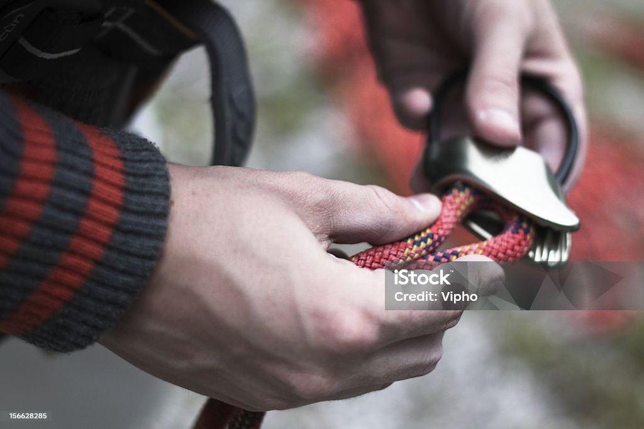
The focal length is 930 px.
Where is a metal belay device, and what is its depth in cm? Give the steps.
Pixel: (508, 178)
Edge pixels: (433, 112), (570, 232)
Size in pixels = √((570 - 433)² + (232 - 112)²) = 182 px
Real size ≈ 5.8 cm
Distance = focal length × real size / size in pixels = 930 × 5.8 / 182 = 29.6 cm
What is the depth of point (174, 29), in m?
0.322
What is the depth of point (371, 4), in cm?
38.1
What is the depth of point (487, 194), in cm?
29.7
